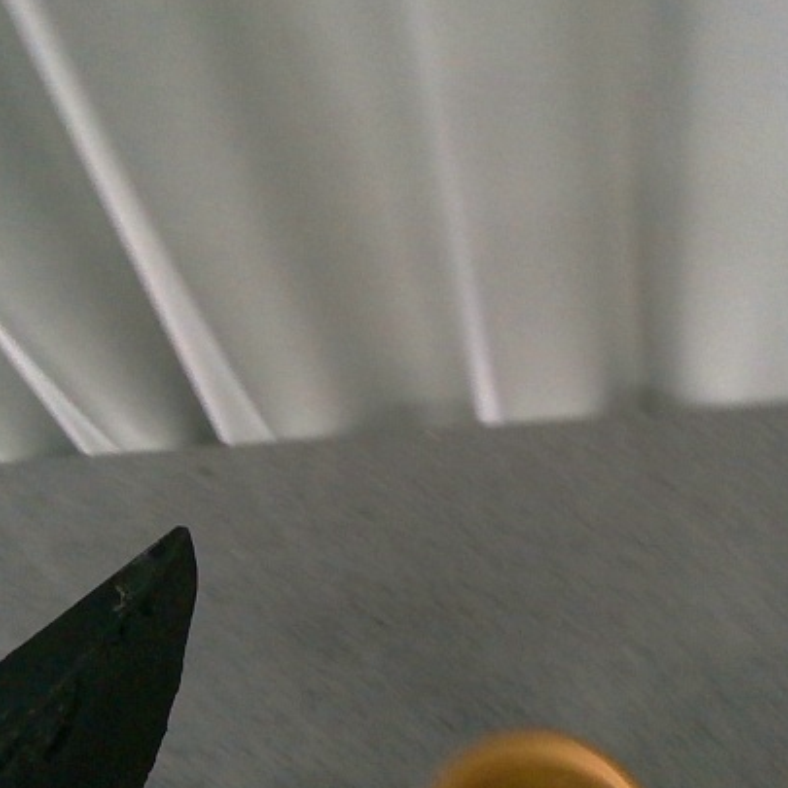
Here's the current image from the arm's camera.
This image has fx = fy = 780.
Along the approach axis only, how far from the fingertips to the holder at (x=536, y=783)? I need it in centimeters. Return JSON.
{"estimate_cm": 8.9}
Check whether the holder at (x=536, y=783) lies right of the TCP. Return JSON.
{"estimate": true}
